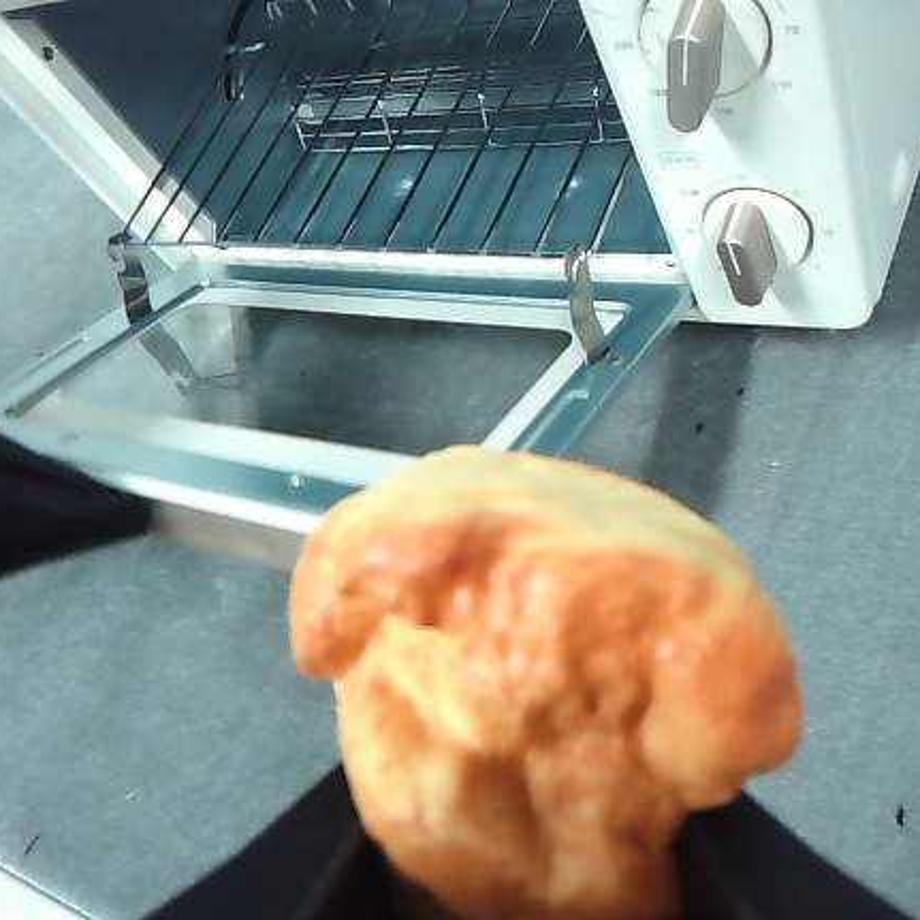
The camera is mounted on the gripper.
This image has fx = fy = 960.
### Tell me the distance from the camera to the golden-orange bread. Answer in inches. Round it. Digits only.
3

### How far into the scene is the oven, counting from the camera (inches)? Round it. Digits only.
11

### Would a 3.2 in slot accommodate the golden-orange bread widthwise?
yes

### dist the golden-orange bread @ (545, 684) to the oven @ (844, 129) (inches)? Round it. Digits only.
10

